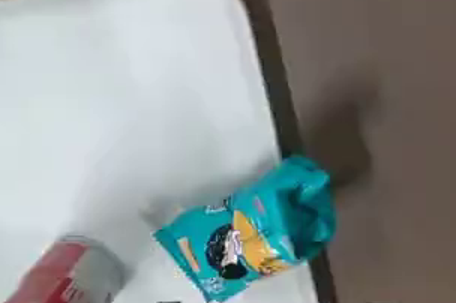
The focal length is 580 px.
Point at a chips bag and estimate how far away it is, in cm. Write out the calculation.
Position in the image: (245, 236)
Endpoints: (235, 192), (276, 273)
Span in the image = √((276 − 235)² + (273 − 192)²) = 91 px
Actual span ≈ 4.6 cm
Distance = focal length × actual span / span in the image = 580 × 4.6 / 91 = 29.3 cm
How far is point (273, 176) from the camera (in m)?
0.287
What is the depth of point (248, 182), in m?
0.340
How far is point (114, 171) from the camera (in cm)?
35.1
